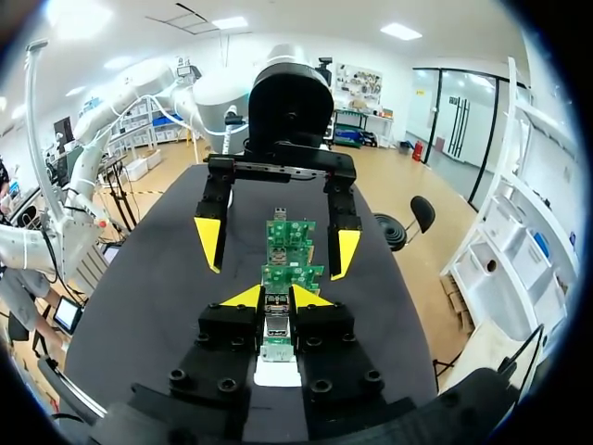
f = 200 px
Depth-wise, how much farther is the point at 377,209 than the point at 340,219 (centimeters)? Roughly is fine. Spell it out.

One hundred seventy-six centimetres.

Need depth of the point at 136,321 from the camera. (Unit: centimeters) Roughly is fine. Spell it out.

Twenty-four centimetres.

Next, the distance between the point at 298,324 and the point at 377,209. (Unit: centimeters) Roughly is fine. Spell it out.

Two hundred eight centimetres.

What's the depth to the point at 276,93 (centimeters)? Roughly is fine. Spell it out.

Twelve centimetres.

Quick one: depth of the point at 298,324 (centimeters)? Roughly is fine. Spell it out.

Seven centimetres.

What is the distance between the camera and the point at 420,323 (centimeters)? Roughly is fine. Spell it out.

Twenty-five centimetres.

